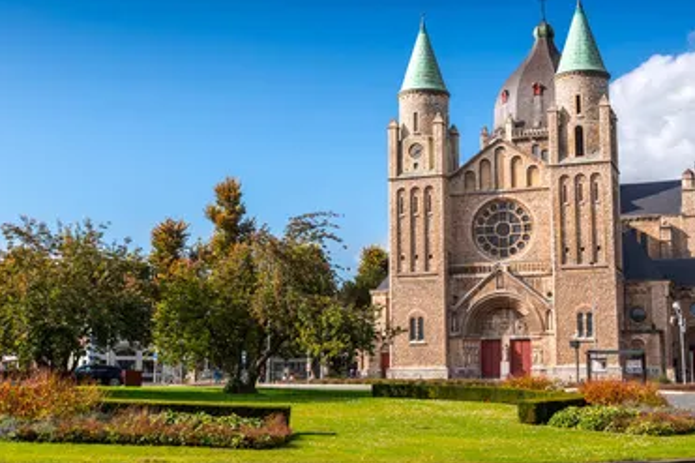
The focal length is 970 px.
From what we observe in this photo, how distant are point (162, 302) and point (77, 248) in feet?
15.4

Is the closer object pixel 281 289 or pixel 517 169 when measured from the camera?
pixel 281 289

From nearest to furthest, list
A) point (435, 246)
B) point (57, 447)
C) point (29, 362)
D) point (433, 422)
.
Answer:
1. point (57, 447)
2. point (433, 422)
3. point (29, 362)
4. point (435, 246)

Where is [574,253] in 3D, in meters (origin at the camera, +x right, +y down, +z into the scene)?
(15.80, 1.57, 67.29)

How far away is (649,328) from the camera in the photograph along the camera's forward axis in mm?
66628

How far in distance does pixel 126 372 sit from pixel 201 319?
1655 centimetres

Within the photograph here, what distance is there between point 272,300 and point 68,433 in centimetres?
2145

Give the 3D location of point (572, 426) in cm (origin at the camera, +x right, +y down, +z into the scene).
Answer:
(651, 565, 2799)

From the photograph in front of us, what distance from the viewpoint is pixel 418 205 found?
71291 millimetres

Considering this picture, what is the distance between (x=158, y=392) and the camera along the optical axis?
4618cm

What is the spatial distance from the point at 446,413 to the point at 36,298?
1916cm

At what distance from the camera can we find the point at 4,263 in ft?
149

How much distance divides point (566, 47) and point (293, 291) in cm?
3791

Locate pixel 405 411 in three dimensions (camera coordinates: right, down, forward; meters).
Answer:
(2.08, 6.43, 34.75)

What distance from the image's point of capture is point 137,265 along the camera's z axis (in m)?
47.4

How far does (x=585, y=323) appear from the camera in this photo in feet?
216

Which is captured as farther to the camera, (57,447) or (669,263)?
(669,263)

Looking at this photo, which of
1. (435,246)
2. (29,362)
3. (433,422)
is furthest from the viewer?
(435,246)

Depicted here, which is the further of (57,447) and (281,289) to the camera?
(281,289)

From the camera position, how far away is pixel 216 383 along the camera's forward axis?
71.0 metres

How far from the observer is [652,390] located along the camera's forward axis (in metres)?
31.2

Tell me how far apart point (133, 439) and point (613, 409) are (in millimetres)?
13488

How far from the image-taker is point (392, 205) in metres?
71.8
